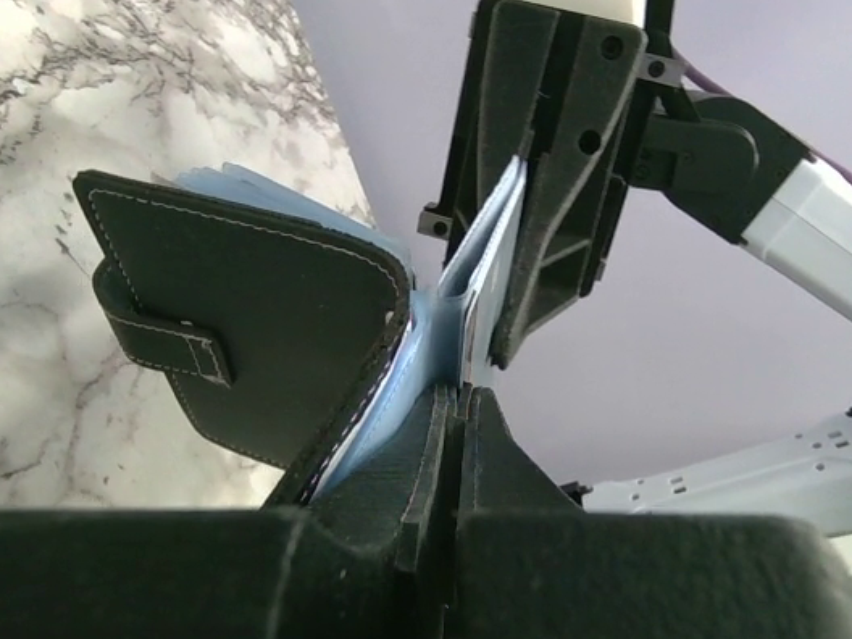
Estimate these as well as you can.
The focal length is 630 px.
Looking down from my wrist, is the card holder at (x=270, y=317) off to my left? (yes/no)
yes
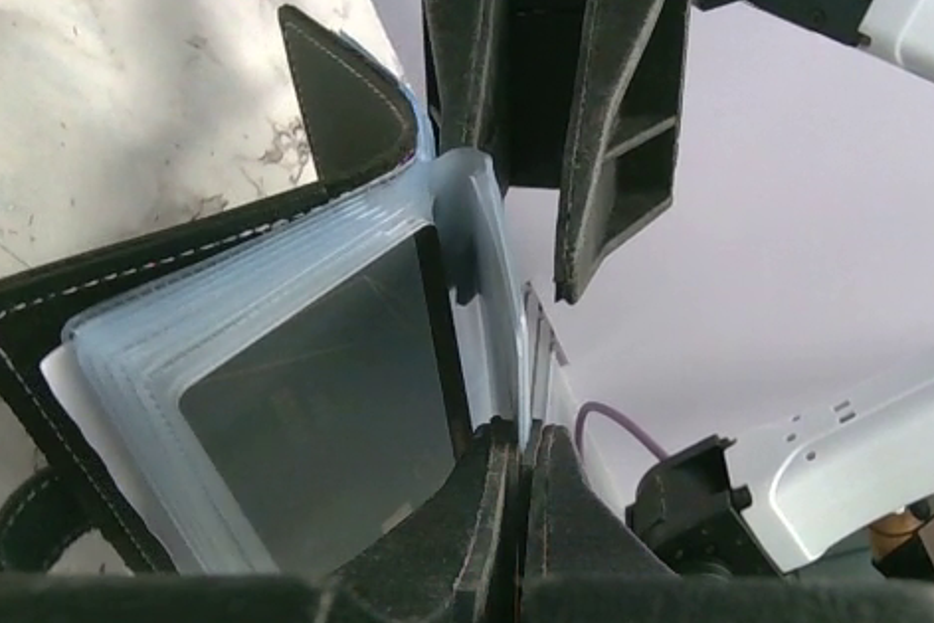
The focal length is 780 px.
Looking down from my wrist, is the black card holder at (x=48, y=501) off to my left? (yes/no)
yes
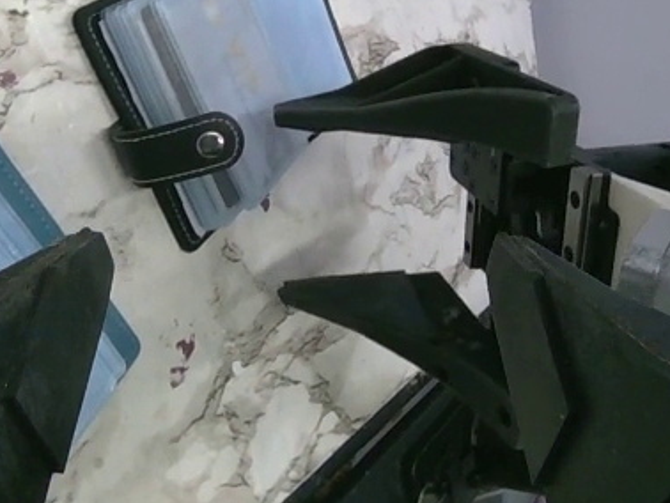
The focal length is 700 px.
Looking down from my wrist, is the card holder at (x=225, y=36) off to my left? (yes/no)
yes
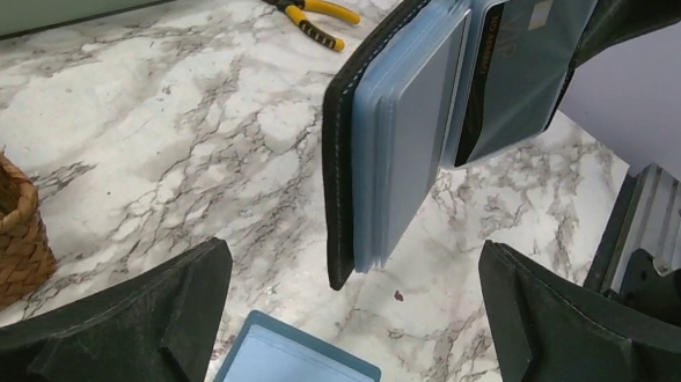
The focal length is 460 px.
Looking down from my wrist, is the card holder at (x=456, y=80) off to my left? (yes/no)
no
